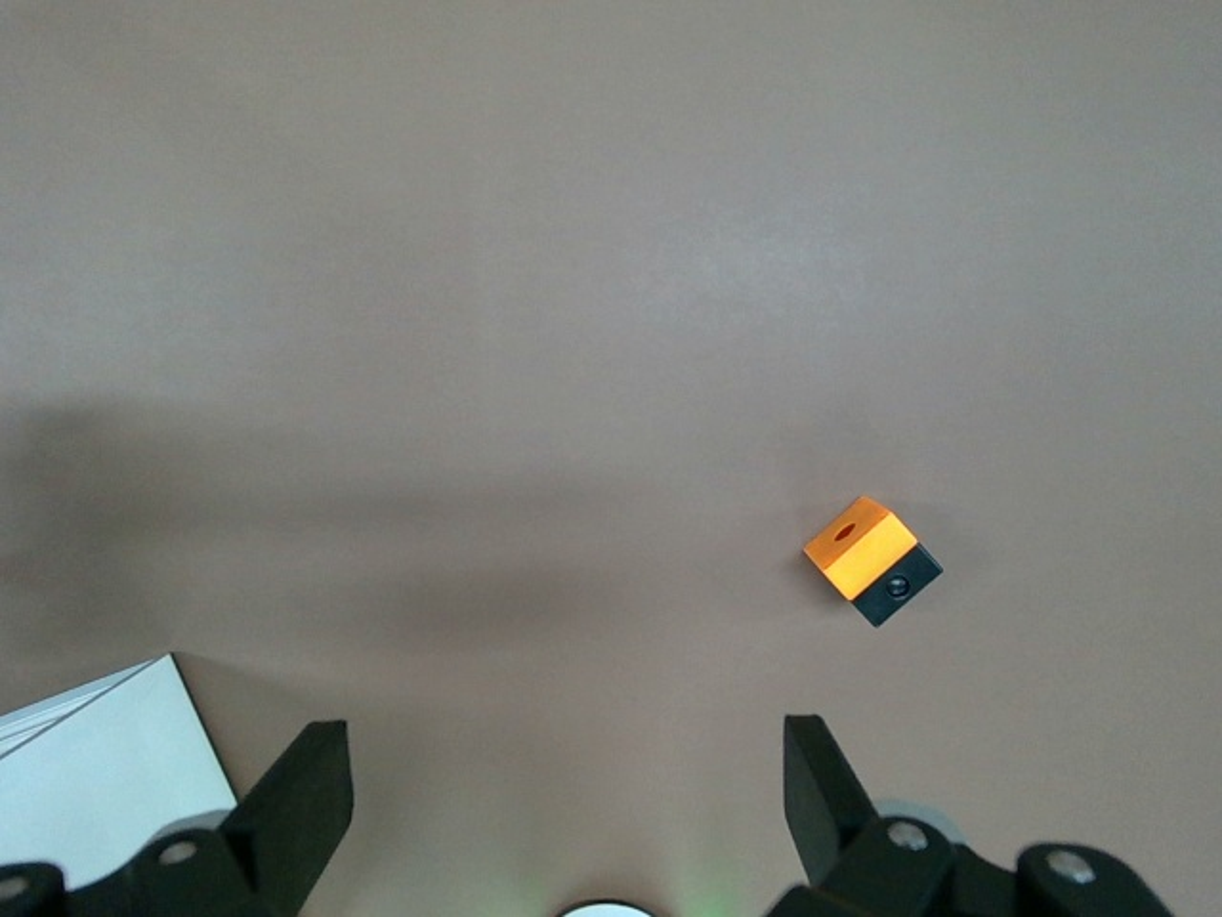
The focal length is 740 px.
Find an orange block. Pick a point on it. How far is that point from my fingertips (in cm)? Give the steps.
Where the fingertips would meet: at (566, 730), depth ≈ 16.4 cm
Orange block: at (867, 535), depth ≈ 57.7 cm
Forward = object depth − fingertip depth = 57.7 − 16.4 = 41.3 cm
Right of the fingertips ≈ 20.8 cm
Down from the fingertips ≈ -0.2 cm
Distance = √(forward² + right² + down²) = √(41.3² + 20.8² + (-0.2)²) = 46.2 cm
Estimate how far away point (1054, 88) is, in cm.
59.4
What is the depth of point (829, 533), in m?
0.636
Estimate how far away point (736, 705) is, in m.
0.678
